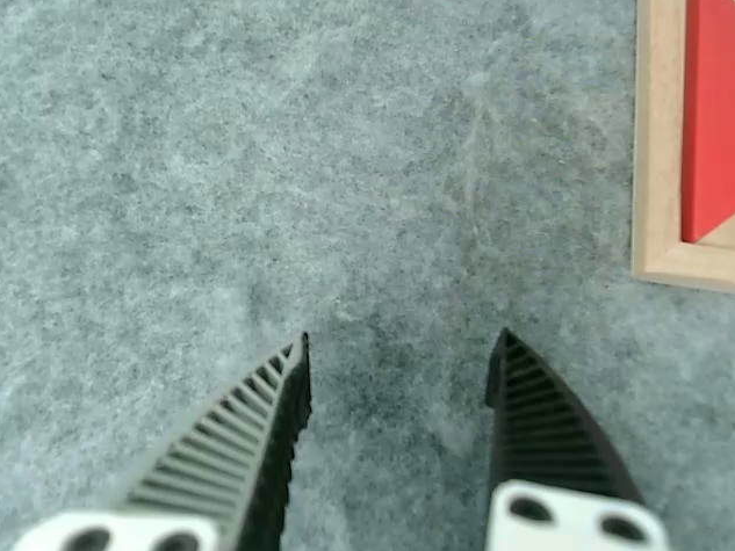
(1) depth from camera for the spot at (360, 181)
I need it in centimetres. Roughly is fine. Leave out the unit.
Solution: 14
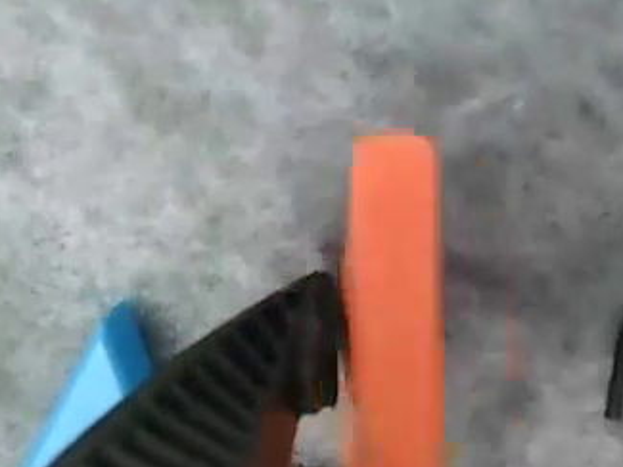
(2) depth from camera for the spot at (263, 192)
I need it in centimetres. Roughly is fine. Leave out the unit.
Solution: 12
